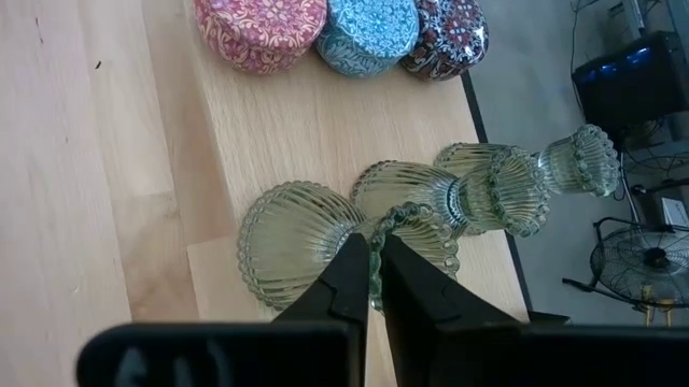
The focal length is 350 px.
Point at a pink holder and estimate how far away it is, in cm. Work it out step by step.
Location: (262, 32)
Endpoints: (202, 37), (315, 37)
Size in pixels = 315 - 202 = 113 px
Actual size ~ 5.4 cm
Distance = focal length * actual size / size in pixels = 350 * 5.4 / 113 = 16.7 cm
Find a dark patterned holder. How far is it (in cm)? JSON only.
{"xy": [450, 47], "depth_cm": 21.9}
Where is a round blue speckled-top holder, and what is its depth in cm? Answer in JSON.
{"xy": [369, 36], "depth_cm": 18.8}
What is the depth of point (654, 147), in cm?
230.8
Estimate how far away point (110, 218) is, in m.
0.273
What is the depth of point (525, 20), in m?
2.134
